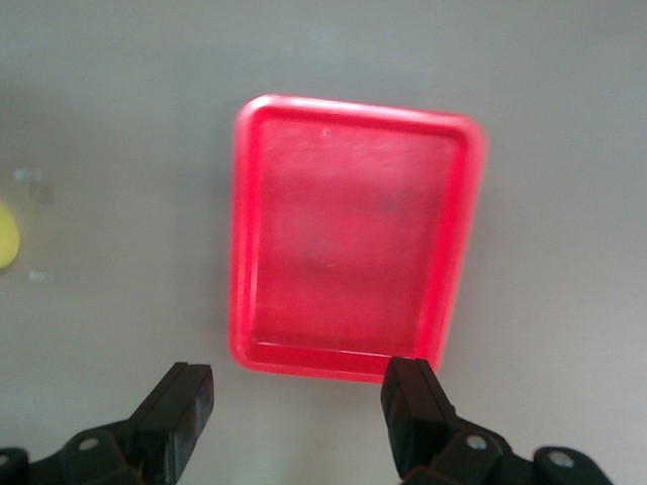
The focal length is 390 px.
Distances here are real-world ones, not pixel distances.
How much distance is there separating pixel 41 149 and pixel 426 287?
48.8 centimetres

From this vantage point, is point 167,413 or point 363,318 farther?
point 363,318

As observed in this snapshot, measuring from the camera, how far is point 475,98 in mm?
425

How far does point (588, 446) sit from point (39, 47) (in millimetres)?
860

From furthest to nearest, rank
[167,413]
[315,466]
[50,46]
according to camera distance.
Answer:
[315,466] → [50,46] → [167,413]

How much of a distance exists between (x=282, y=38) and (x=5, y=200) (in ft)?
1.268

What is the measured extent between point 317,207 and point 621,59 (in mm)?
359

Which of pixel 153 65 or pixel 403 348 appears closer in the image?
pixel 153 65

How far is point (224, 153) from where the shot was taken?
44.9cm

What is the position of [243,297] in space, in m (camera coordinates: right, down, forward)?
(-0.101, 0.065, 0.476)

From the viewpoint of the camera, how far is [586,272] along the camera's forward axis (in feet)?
1.569

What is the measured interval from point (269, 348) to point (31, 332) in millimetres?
325

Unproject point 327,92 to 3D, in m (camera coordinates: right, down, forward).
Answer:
(0.001, -0.166, 0.427)

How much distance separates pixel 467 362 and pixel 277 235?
30.2cm

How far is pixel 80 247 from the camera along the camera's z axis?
48.7 cm

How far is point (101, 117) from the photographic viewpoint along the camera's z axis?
0.441 meters

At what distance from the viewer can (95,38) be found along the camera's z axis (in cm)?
41.8

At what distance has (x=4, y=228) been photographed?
0.470m

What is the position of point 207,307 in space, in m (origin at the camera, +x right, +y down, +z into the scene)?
(-0.153, 0.082, 0.506)

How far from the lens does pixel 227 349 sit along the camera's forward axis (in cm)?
52.3

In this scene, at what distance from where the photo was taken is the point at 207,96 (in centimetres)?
43.2

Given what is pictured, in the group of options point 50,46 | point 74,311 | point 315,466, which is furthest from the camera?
point 315,466

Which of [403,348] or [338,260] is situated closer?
[338,260]
